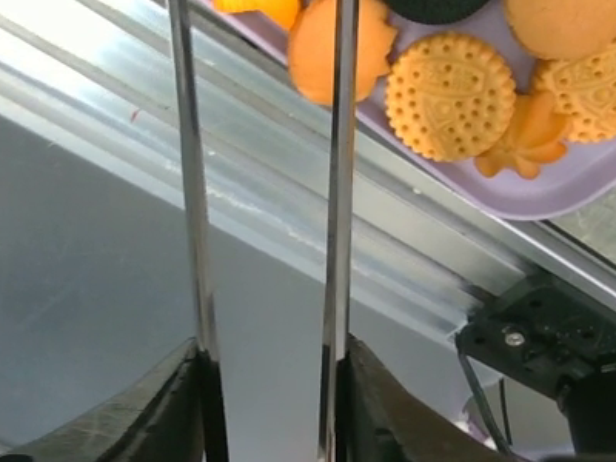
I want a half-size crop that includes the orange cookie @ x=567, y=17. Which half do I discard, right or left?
Left
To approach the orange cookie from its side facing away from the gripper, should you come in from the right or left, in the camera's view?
Right
